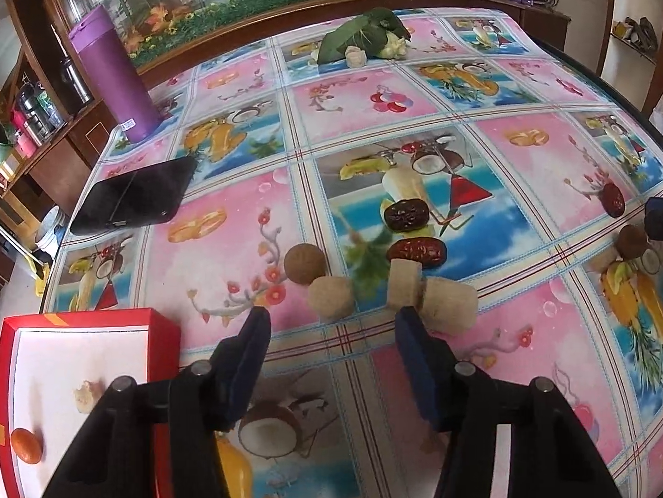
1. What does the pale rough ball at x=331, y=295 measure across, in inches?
Somewhere near 0.9 in.
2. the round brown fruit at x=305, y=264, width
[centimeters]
About 2.3 cm, judging by the image.
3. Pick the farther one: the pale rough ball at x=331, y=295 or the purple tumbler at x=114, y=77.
The more distant is the purple tumbler.
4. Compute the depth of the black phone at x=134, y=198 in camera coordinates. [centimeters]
Somewhere near 22.5 cm.
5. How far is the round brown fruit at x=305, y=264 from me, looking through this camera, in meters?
Close to 0.148 m.
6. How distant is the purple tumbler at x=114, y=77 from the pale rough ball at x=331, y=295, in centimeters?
About 39.3 cm apart.
